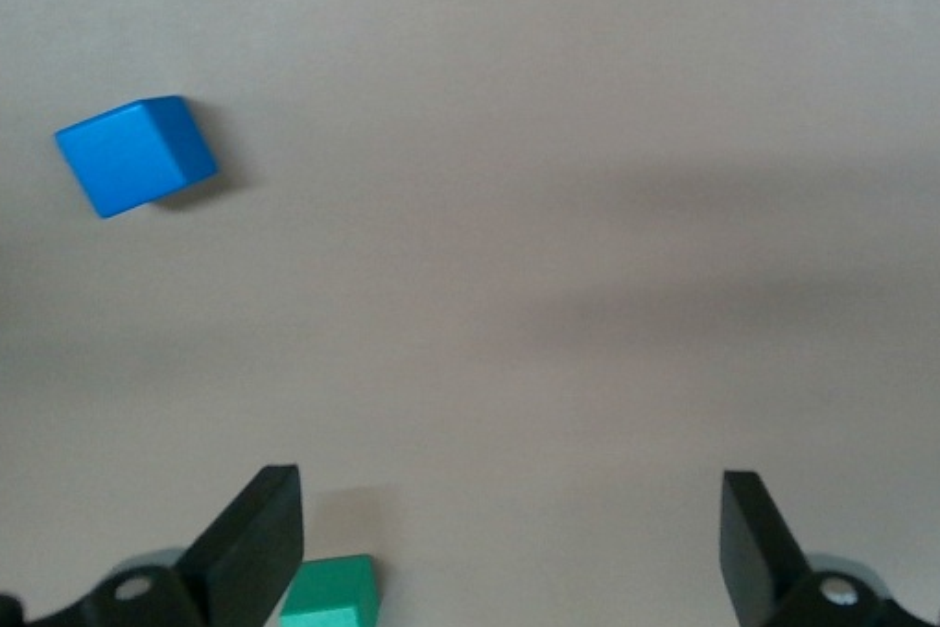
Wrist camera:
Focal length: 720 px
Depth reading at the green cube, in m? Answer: Its depth is about 0.45m.
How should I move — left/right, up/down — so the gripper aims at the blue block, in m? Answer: Jog 0.21m left and 0.07m up.
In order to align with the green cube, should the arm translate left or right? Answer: The green cube? left.
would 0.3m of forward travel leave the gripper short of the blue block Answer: No.
